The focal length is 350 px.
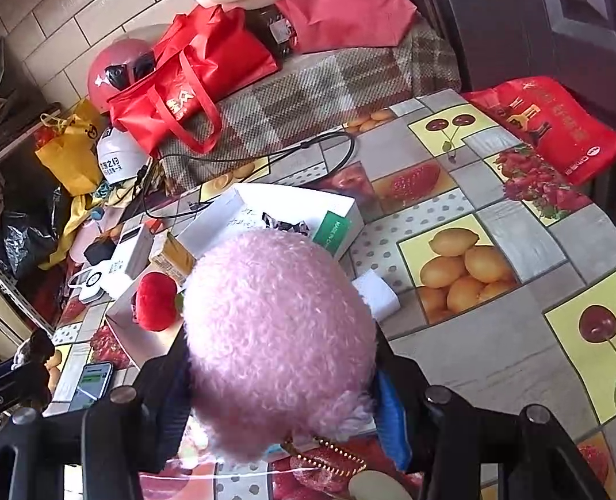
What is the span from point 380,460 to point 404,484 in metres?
0.030

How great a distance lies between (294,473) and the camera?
252 millimetres

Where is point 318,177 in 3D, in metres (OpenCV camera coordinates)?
(0.017, -0.117, 0.569)

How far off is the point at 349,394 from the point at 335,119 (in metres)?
0.754

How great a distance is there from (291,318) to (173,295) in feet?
1.128

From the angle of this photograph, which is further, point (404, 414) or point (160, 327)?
point (160, 327)

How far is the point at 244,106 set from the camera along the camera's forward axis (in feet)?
2.437

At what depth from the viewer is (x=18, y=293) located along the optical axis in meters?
0.934

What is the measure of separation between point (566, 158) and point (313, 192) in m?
0.484

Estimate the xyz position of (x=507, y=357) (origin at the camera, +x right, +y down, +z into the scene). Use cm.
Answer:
(16.7, 9.1, 25.3)

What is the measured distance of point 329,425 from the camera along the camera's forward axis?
8.4 centimetres

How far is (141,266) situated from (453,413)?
59.9cm

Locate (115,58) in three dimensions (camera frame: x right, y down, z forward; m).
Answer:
(-0.505, -0.508, 0.741)

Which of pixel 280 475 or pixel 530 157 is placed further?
pixel 530 157

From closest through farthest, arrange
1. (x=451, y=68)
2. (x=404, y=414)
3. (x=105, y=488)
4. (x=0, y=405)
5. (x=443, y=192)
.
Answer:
(x=105, y=488)
(x=404, y=414)
(x=0, y=405)
(x=443, y=192)
(x=451, y=68)

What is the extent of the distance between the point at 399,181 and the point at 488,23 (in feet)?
1.640

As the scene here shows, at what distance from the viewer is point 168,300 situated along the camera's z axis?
0.386 meters

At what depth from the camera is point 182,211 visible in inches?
26.88

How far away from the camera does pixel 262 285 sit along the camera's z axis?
0.097 metres

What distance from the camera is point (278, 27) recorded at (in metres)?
0.777

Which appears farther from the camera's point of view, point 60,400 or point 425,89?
point 425,89

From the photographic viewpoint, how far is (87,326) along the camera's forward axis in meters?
0.522

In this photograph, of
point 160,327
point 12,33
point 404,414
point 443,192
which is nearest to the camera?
point 404,414
